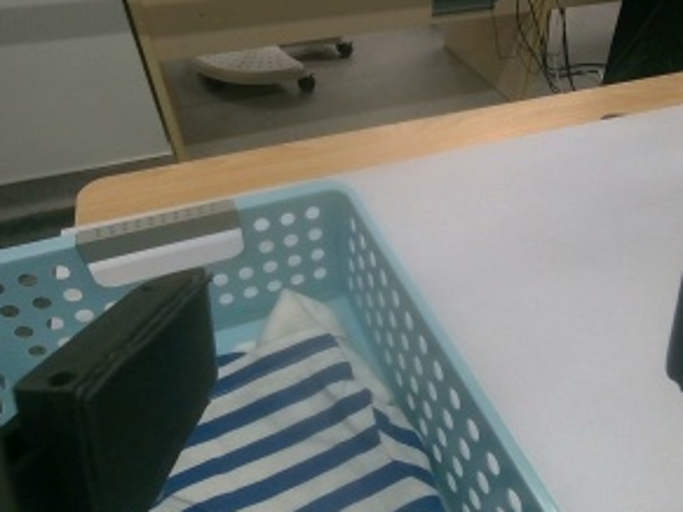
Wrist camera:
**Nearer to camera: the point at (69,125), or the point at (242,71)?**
the point at (69,125)

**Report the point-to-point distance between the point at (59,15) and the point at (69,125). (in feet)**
0.9 feet

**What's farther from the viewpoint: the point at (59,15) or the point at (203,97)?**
the point at (203,97)

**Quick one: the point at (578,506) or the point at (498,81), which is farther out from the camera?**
the point at (498,81)

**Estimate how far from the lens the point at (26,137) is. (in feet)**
4.3 feet

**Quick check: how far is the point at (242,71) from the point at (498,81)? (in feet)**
3.0 feet

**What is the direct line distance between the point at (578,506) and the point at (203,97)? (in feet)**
6.0 feet

